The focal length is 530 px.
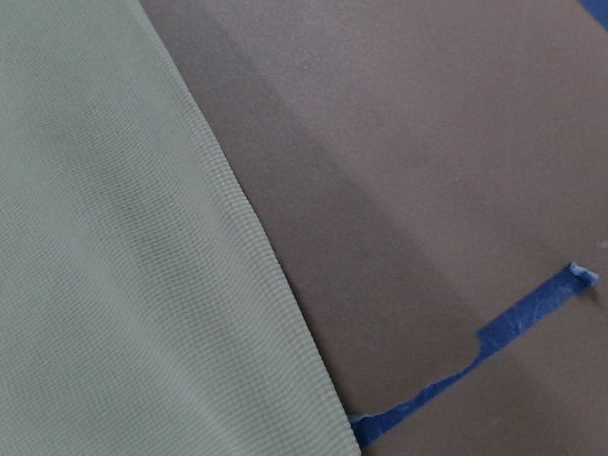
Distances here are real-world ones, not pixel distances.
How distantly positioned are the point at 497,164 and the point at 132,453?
0.593ft

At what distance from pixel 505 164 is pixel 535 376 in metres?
0.080

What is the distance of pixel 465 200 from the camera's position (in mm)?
204

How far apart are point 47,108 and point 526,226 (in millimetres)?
218

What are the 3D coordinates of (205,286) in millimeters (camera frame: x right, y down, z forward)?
(-39, 23, 209)

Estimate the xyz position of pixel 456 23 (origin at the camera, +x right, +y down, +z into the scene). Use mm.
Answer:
(63, -85, 219)

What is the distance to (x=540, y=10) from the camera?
21.3cm

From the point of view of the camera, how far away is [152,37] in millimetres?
247

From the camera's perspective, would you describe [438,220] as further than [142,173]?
No

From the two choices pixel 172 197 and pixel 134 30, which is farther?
pixel 134 30

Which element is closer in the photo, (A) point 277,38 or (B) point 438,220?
(B) point 438,220

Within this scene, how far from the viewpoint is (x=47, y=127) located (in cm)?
24.8

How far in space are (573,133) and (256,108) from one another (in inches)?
5.03

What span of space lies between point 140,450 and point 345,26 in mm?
193

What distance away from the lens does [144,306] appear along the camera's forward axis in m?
0.212

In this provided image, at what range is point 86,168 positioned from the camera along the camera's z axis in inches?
9.35

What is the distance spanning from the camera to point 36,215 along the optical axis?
0.237 m

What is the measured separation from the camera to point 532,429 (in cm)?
18.4

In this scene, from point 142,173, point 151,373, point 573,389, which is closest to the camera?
point 573,389

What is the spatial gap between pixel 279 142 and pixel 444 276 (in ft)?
0.287

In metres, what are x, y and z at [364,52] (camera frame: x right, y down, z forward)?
(0.025, -0.075, 0.225)

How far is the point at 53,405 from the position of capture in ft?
0.705

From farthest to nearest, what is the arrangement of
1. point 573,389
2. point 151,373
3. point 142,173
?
point 142,173 → point 151,373 → point 573,389
